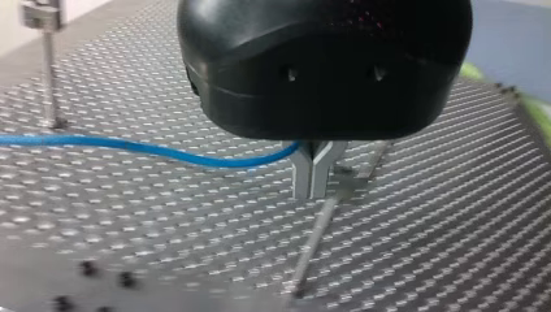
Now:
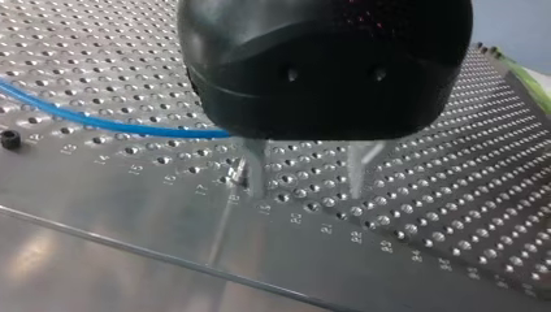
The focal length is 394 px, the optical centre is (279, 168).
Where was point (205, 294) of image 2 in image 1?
out of view
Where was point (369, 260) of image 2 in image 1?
out of view
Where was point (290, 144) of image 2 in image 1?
[335, 245]
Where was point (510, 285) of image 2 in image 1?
out of view
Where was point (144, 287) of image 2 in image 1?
out of view
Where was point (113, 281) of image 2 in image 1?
out of view
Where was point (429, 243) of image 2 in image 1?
out of view
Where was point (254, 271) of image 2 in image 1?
out of view
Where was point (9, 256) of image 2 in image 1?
out of view
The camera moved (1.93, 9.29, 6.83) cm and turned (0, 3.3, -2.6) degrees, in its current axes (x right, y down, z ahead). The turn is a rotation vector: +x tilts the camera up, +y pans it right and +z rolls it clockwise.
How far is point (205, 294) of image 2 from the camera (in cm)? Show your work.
Same point in image 1: out of view, so can't triangulate
Depth by eye ≈ 18.6 cm
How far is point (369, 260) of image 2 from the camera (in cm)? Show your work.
Same point in image 1: out of view, so can't triangulate
Depth by eye ≈ 23.5 cm
